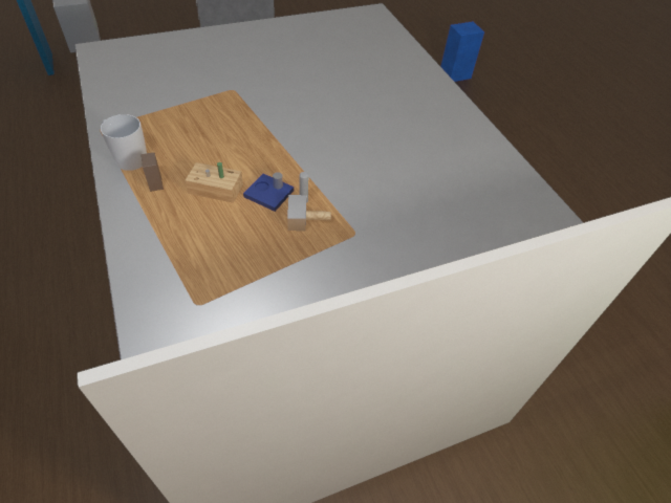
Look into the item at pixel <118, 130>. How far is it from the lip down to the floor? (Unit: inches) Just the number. 3.9
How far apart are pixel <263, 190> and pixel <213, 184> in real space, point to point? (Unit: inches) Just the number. 4.5
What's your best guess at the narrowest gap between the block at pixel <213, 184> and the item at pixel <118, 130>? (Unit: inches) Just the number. 5.2
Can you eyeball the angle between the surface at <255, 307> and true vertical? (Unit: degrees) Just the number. 90
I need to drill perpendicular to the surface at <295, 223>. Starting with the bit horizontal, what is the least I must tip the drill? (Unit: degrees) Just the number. 2
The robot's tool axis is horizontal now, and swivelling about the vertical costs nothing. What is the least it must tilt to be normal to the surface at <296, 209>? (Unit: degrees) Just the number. 90
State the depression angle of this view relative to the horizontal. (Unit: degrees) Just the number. 51
